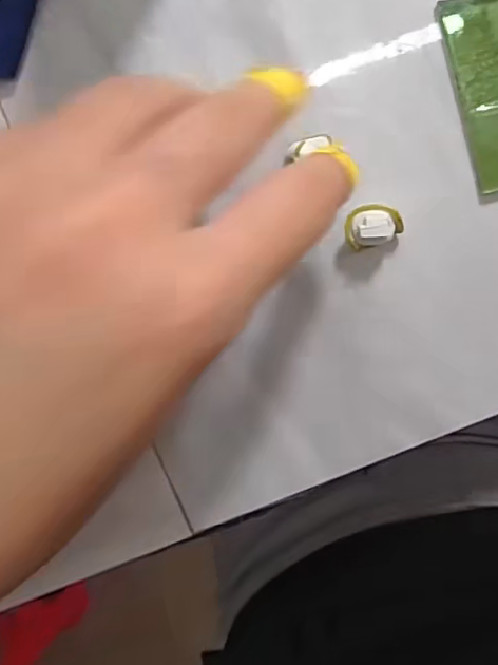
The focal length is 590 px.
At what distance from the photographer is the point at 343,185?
0.152 m

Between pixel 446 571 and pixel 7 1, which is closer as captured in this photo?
pixel 7 1

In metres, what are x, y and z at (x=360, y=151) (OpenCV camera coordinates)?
(0.039, -0.065, 0.201)

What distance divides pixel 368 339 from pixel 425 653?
206 mm

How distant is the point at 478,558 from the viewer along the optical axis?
0.338 m

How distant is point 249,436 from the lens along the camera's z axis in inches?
9.46

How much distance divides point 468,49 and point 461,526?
266 millimetres

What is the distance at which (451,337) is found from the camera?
0.219 meters

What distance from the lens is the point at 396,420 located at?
0.231 m

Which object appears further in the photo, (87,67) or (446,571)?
(446,571)

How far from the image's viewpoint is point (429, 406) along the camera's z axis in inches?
8.94

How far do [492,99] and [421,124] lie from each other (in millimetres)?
27

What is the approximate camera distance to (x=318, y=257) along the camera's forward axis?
0.710ft

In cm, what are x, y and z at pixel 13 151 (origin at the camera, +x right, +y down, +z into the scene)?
(-4.4, -3.6, 12.1)

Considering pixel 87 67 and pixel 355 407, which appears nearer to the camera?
pixel 87 67

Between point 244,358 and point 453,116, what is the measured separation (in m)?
0.117

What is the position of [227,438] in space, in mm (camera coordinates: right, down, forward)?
(-6, 38, 241)

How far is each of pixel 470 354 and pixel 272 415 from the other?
0.257 feet

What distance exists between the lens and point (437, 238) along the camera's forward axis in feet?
0.685

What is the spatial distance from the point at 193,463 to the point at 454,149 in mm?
153

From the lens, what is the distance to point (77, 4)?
202 mm
